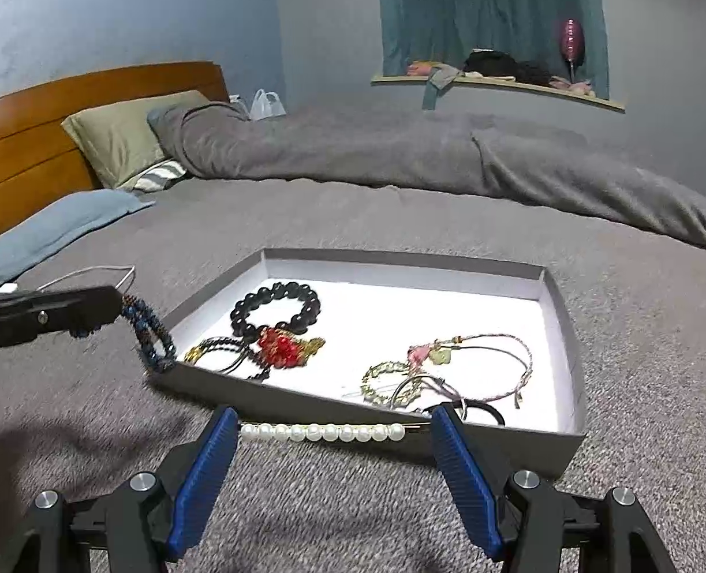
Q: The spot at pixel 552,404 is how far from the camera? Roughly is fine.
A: 19cm
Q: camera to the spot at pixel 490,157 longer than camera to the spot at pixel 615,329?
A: yes
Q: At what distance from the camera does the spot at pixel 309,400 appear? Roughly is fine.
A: 17cm
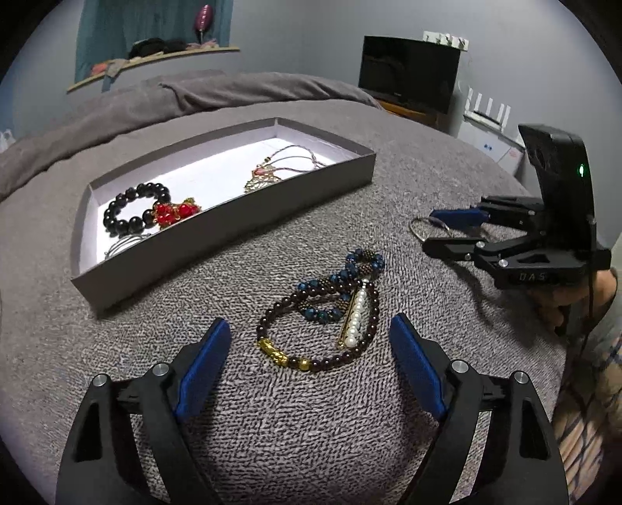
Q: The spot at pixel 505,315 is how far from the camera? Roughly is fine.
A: 15cm
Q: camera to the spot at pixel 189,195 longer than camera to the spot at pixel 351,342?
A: yes
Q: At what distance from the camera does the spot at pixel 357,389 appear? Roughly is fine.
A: 10cm
